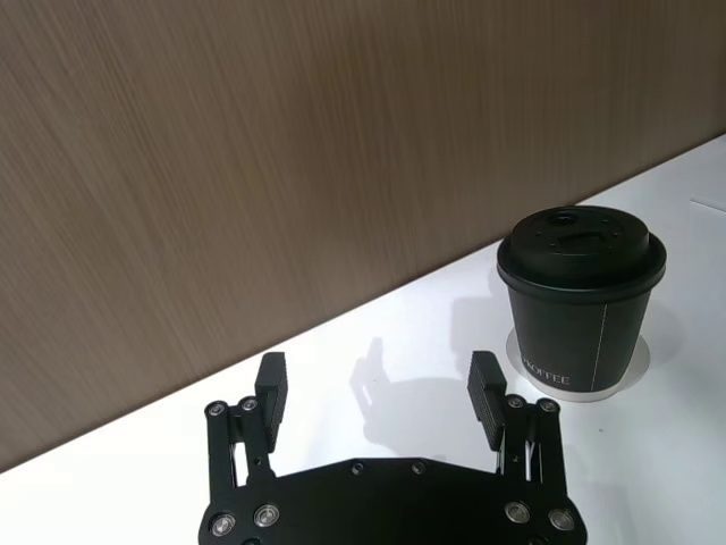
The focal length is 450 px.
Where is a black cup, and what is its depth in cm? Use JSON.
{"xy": [581, 267], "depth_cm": 22.6}
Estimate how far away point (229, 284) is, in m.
0.365
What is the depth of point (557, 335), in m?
0.253
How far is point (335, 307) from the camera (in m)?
0.420
